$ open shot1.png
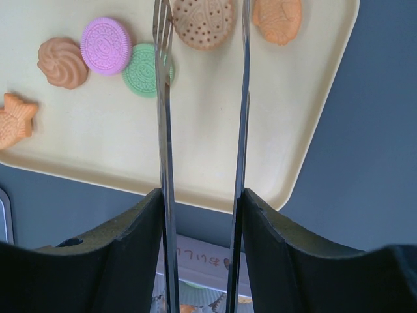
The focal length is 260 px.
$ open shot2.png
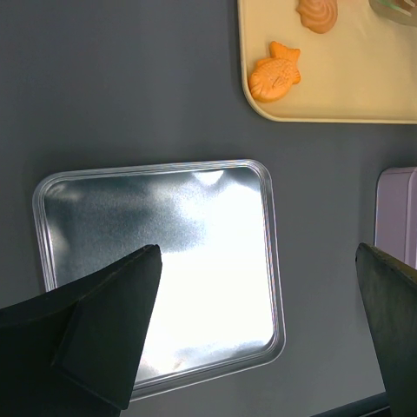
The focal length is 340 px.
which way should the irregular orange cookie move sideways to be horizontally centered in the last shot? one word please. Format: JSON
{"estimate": "left"}
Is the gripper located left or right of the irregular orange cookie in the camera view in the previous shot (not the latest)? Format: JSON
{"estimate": "left"}
